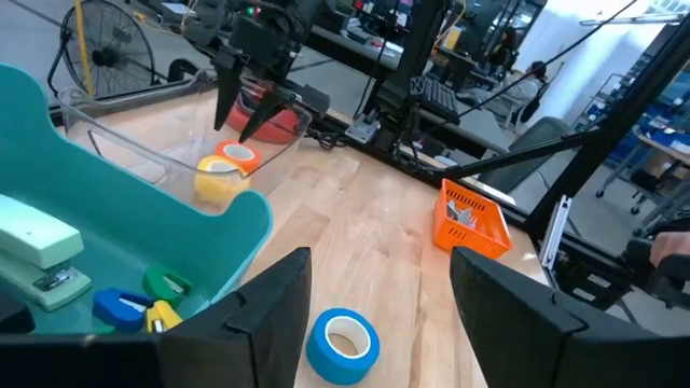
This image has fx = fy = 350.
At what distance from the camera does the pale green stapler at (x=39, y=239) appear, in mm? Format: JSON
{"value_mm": 227}
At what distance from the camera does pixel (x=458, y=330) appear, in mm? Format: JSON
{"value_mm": 399}
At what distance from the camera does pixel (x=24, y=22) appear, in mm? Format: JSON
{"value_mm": 2554}
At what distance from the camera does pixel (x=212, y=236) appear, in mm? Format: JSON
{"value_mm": 281}
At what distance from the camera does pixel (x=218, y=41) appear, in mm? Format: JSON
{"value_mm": 392}
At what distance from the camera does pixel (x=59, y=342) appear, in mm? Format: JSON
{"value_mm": 35}
